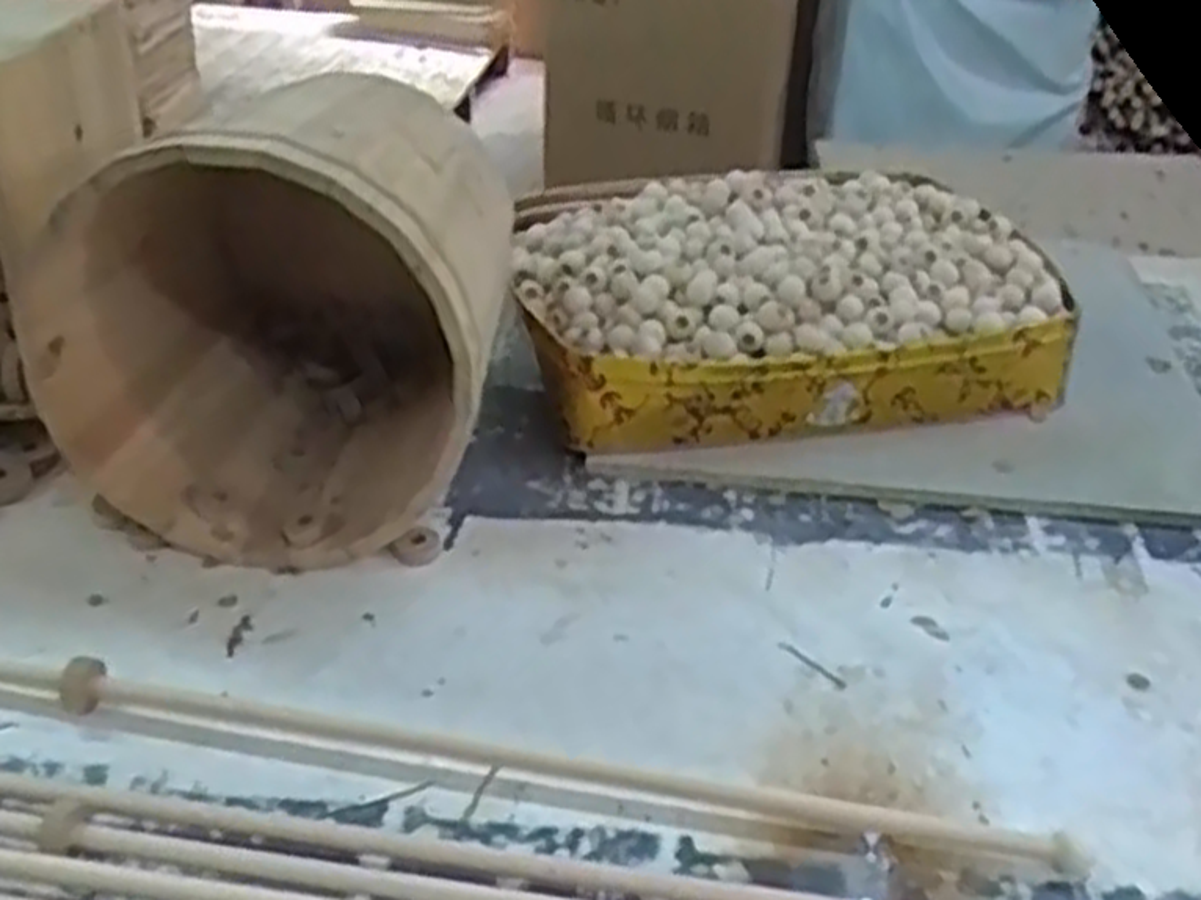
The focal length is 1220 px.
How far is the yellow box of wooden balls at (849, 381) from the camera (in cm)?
87.5
